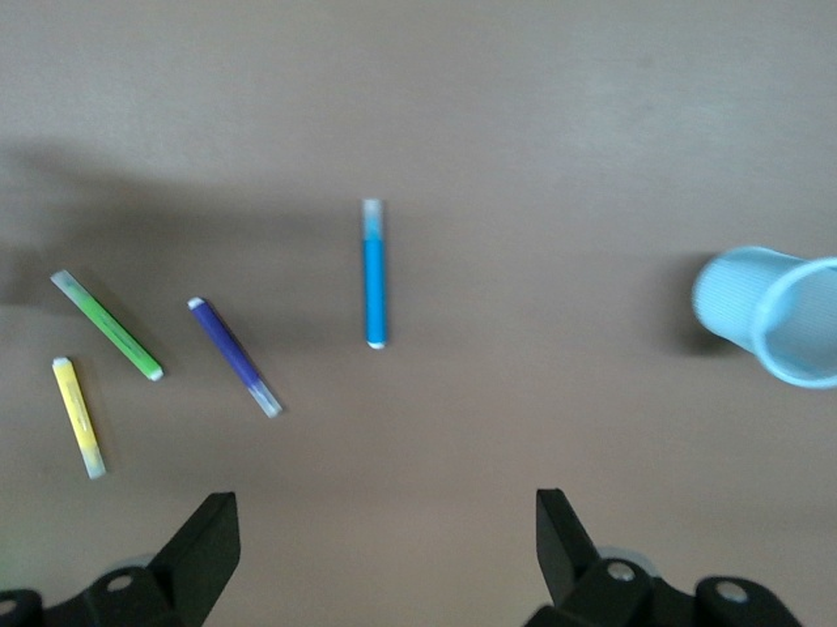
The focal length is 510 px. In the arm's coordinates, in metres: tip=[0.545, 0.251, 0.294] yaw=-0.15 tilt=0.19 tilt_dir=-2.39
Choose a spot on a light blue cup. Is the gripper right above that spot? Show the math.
Light blue cup: pixel (765, 299)
Where the gripper would land: (445, 294)
Gap right in the image ≈ 0.220 m
Gap up in the image ≈ 0.020 m
Image right, in the arm's axes = (cos(yaw), sin(yaw)) = (cos(-0.15), sin(-0.15)) = (0.989, -0.149)
Image up, in the arm's axes = (-sin(yaw), cos(yaw)) = (0.149, 0.989)
Move = gap right × image right + gap up × image up = 0.220 × (0.989, -0.149) + 0.020 × (0.149, 0.989) = (0.221, -0.013) m
Target = tip + move = (0.545, 0.251) + (0.221, -0.013) = (0.766, 0.238) m
Distance to move = √(0.221² + (-0.013)²) = 0.221 m
Lined up (within 0.02 m)? 0.221 ≥ 0.02, so no
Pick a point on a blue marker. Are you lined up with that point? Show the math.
Blue marker: pixel (213, 325)
Where the gripper would land: (445, 294)
Gap right in the image ≈ -0.213 m
Gap up in the image ≈ -0.028 m
Image right, in the arm's axes = (cos(yaw), sin(yaw)) = (cos(-0.15), sin(-0.15)) = (0.989, -0.149)
Image up, in the arm's axes = (-sin(yaw), cos(yaw)) = (0.149, 0.989)
Move = gap right × image right + gap up × image up = -0.213 × (0.989, -0.149) + (-0.028) × (0.149, 0.989) = (-0.215, 0.004) m
Target = tip + move = (0.545, 0.251) + (-0.215, 0.004) = (0.330, 0.255) m
Distance to move = √((-0.215)² + 0.004²) = 0.215 m
Lined up (within 0.02 m)? 0.215 ≥ 0.02, so no
